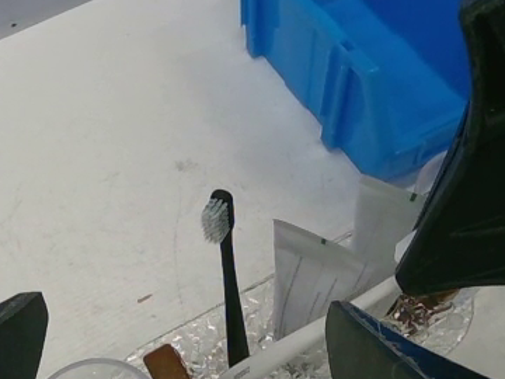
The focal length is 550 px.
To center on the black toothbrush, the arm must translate right.
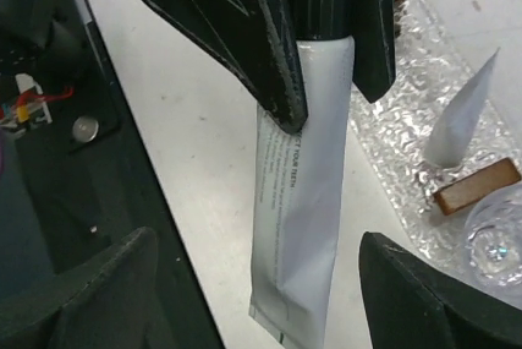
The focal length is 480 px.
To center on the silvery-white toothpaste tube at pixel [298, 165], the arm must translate right.
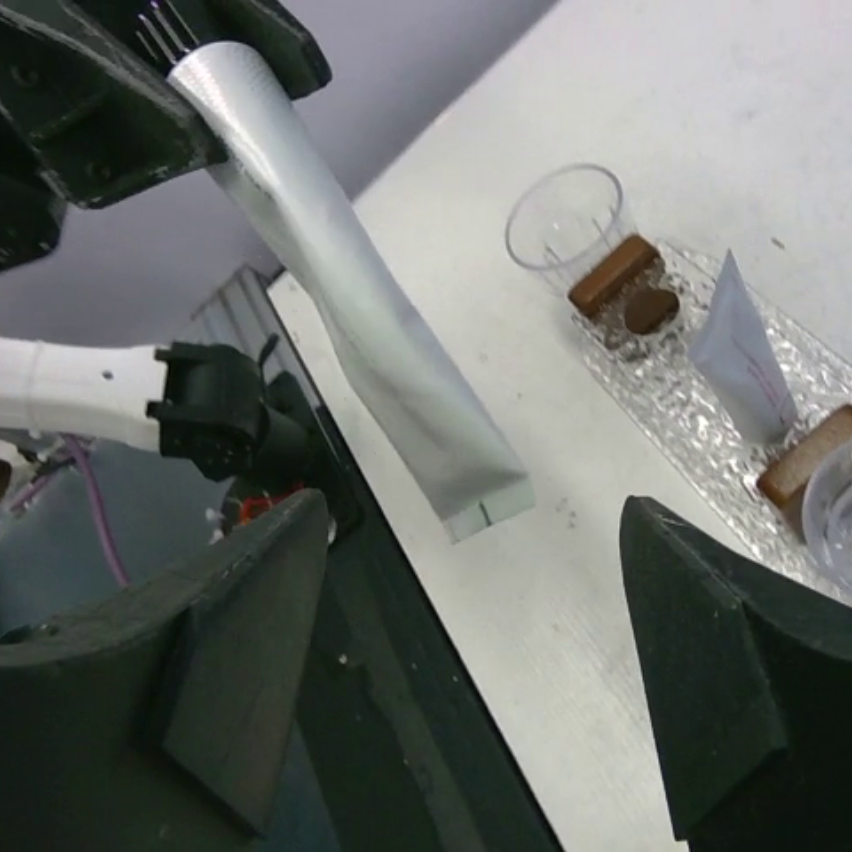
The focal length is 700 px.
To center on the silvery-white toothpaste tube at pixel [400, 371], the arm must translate left.
